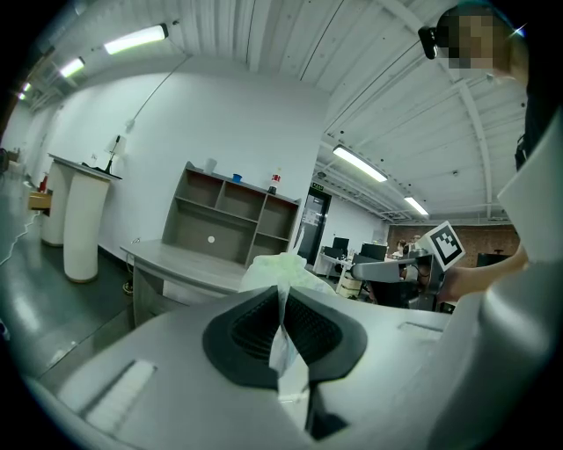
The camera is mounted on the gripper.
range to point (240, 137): 39.5 inches.
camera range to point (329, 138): 84.8 inches.
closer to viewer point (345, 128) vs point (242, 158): Point (242, 158).
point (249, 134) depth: 40.3 inches.
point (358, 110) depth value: 54.1 inches.
